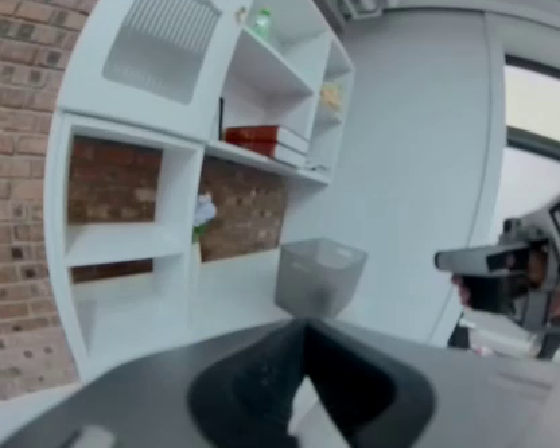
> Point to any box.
(319,275)
